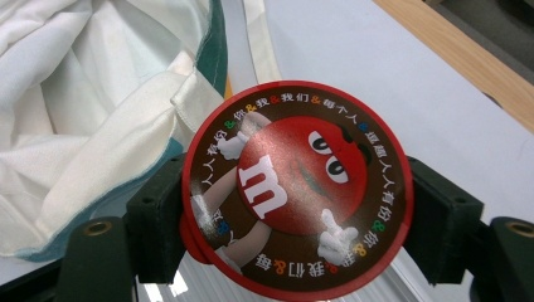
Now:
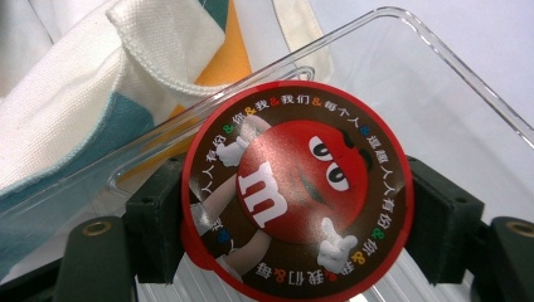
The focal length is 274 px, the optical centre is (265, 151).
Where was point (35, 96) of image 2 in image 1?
[112, 136]
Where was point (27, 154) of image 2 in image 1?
[108, 170]
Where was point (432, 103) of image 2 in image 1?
hidden
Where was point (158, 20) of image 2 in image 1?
[192, 99]
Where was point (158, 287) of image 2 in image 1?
hidden
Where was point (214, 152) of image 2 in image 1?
moved
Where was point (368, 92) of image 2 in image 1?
hidden
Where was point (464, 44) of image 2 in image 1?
[384, 102]
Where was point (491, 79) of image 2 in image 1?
[401, 127]
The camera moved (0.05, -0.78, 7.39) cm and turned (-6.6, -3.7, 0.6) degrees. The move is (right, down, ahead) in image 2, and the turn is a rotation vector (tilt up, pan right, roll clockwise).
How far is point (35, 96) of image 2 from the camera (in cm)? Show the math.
Match in image 1: (112, 136)
Lens distortion: small
With the camera's turn undone = (112, 136) rotated by (6.6, 3.7, -0.6) degrees = (132, 107)
Shift in x = 132 - 35 = 97 px
Pixels from centre = 132 - 265 = -133 px
Depth = (focal length * move right - pixels from centre * move ahead) / shift = (274 * 0.05 - (-133) * 7.39) / 97 = (13.7 - (-982.87)) / 97 = 996.57 / 97 = 10.3 cm
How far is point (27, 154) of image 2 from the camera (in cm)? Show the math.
Match in image 1: (108, 170)
Lens distortion: small
With the camera's turn undone = (108, 170) rotated by (6.6, 3.7, -0.6) degrees = (131, 140)
Shift in x = 131 - 27 = 104 px
Pixels from centre = 131 - 265 = -134 px
Depth = (focal length * move right - pixels from centre * move ahead) / shift = (274 * 0.05 - (-134) * 7.39) / 104 = (13.7 - (-990.26)) / 104 = 1003.96 / 104 = 9.7 cm
